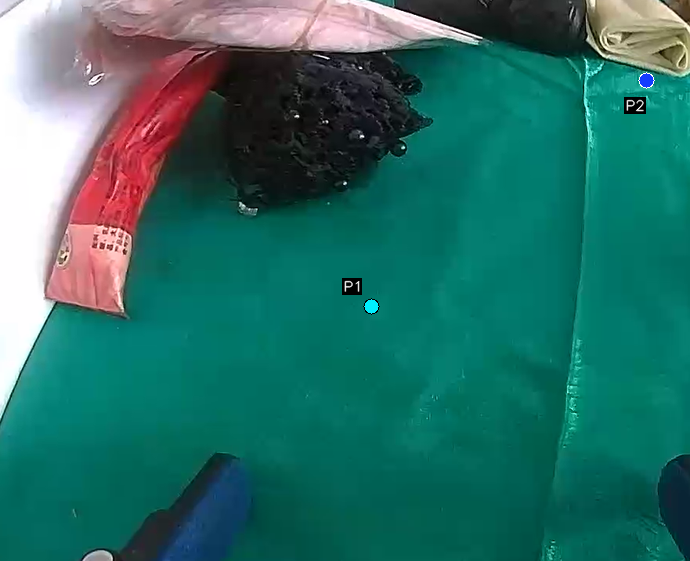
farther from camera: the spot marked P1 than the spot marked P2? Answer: Nope.
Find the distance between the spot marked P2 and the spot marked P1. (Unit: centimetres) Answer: ~19.5 centimeters.
